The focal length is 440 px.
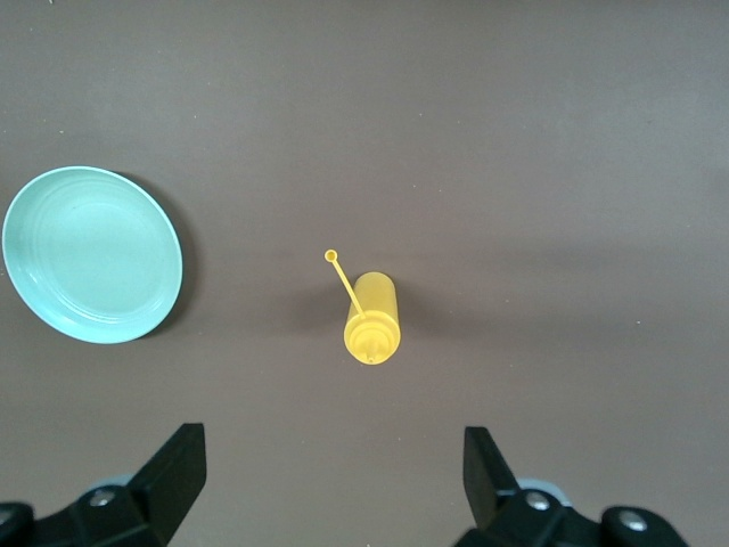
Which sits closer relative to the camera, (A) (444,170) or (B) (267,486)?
(A) (444,170)

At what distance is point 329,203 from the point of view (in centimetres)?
48.1

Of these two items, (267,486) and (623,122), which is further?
(267,486)

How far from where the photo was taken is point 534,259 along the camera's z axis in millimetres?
486

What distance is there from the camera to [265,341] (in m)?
0.52

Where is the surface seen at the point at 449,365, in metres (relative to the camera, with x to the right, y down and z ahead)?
(0.097, 0.106, 0.521)

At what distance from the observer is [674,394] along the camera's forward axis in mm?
522

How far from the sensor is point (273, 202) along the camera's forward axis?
1.582 feet

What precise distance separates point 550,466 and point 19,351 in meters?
0.68

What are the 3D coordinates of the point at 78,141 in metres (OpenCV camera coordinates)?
(-0.314, -0.145, 0.474)

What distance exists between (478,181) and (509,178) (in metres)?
0.03

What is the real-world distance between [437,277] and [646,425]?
12.62 inches

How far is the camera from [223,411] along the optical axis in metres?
0.55

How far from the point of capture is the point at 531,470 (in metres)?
0.55

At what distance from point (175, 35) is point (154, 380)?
391 mm

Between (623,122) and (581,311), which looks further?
(581,311)

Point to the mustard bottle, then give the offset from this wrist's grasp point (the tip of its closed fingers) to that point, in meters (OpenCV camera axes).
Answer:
(373, 319), offset (0.016, -0.024, 0.197)

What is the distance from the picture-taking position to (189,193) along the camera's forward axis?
0.48 metres
